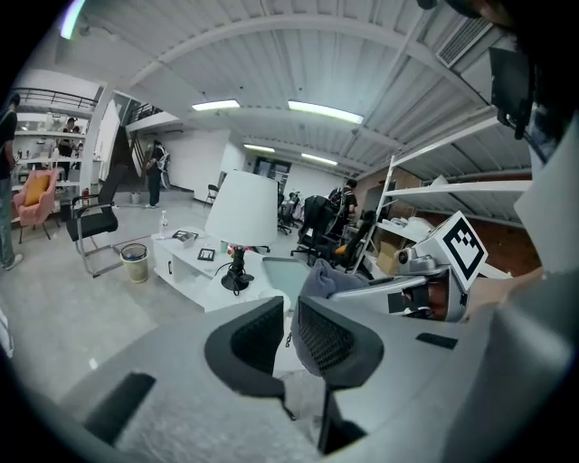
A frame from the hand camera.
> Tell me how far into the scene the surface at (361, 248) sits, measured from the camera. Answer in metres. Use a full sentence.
The surface at (361, 248) has a depth from the camera of 1.75m.
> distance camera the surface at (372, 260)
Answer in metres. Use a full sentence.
Looking through the camera, the surface at (372, 260) is about 1.37m away.
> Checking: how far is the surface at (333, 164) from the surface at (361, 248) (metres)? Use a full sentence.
The 3D distance between the surface at (333, 164) and the surface at (361, 248) comes to 3.66m.
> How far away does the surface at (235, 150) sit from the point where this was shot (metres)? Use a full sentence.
In camera coordinates, the surface at (235, 150) has a depth of 4.28m.
